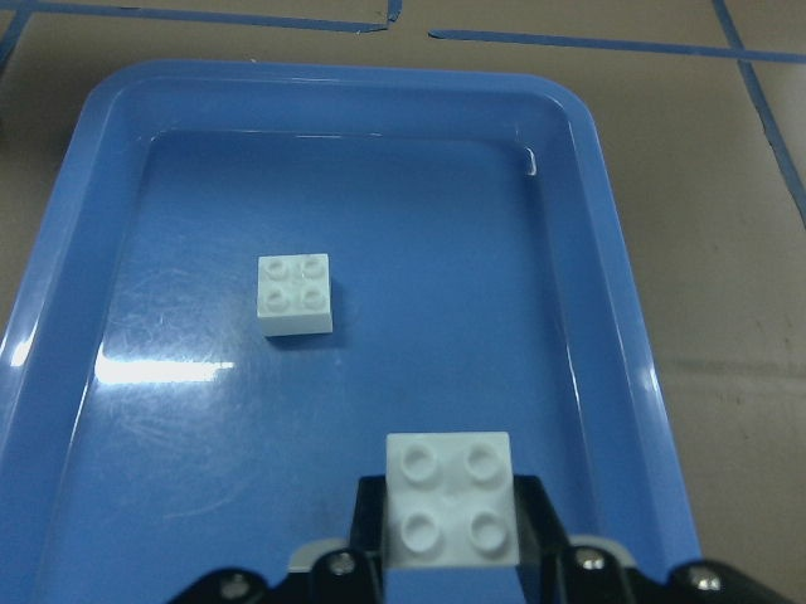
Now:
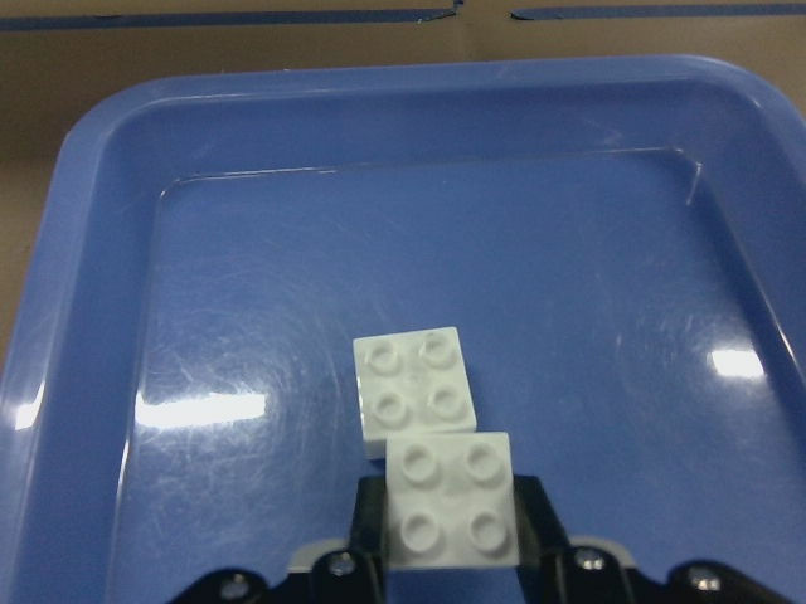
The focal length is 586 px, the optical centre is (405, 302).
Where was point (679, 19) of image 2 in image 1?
[558, 47]
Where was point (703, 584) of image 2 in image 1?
on the gripper
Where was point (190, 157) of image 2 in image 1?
[174, 116]
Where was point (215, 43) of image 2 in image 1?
[204, 35]
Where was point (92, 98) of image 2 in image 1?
[109, 68]
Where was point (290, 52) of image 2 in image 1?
[258, 47]
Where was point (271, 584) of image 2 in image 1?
on the gripper
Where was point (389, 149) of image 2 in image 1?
[315, 123]
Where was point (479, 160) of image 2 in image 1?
[380, 137]
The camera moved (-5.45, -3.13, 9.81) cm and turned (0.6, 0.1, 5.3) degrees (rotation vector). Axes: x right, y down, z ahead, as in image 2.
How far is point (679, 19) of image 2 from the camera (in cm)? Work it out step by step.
Same point in image 1: (558, 47)
Lens distortion: small
Without the rotation = (558, 47) rotated by (-0.6, -0.1, -5.3) degrees = (532, 41)
Parallax in x = 532 - 679 = -147 px
Pixels from centre = 532 - 405 = 127 px
Depth = (focal length × move right - pixels from centre × move ahead) / parallax = (586 × (-5.45) - 127 × 9.81) / (-147) = (-3193.7 - 1245.87) / (-147) = -4439.57 / (-147) = 30.2 cm
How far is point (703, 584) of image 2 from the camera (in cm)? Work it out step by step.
Same point in image 1: it moves with the camera, so can't triangulate
Depth ≈ 10.2 cm
